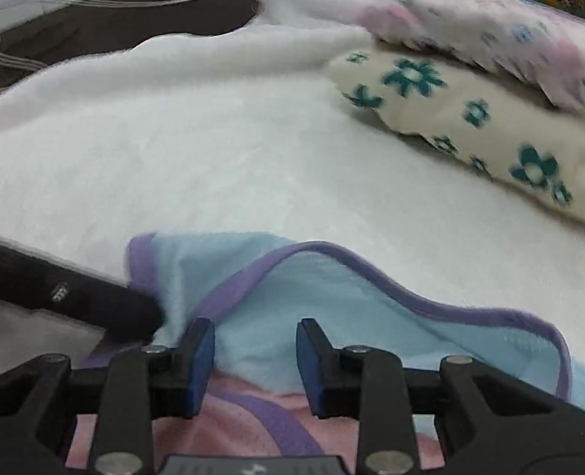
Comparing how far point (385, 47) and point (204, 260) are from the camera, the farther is point (385, 47).
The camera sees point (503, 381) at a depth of 8.0 centimetres.
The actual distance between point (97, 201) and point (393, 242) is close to 15.4 centimetres.
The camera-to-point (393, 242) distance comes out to 20.9 centimetres.
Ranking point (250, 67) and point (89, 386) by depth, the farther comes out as point (250, 67).
